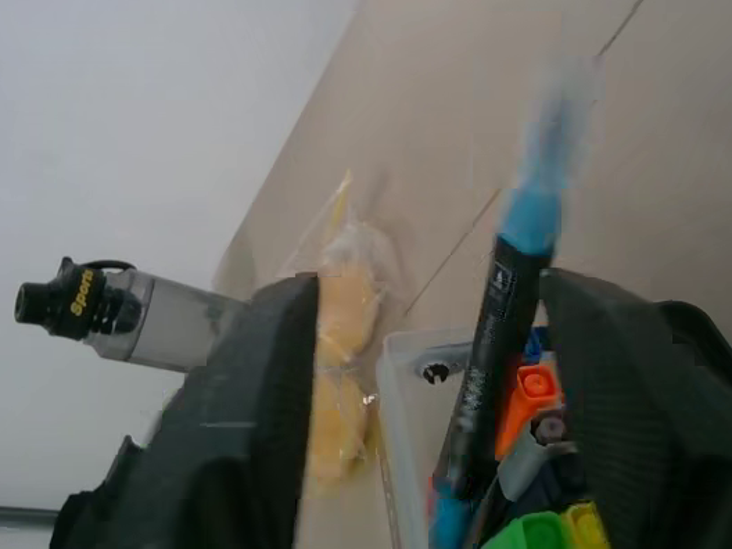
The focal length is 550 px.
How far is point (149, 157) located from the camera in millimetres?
683

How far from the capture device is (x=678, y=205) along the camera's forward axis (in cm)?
17.7

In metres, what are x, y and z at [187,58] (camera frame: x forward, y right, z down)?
(0.623, -0.204, -0.248)

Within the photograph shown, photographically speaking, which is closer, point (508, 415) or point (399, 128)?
point (508, 415)

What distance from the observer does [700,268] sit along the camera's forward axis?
6.44 inches

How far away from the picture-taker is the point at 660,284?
174 millimetres

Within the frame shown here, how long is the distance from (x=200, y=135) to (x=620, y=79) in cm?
55.8

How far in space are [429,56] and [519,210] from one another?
31.1 cm

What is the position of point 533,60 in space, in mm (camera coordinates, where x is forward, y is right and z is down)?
(276, 86, -111)

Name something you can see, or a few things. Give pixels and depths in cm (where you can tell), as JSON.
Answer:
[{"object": "blue-capped pen", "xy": [502, 338], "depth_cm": 12.5}, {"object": "neon markers", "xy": [544, 538]}]

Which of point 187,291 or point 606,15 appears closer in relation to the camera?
point 606,15

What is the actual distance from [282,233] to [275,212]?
0.066 metres

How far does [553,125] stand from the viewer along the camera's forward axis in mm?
100

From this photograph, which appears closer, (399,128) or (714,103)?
(714,103)

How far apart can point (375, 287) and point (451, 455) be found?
0.173 m

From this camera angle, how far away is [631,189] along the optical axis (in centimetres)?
19.7

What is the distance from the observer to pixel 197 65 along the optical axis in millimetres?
628

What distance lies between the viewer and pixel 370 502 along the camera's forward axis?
0.288 meters
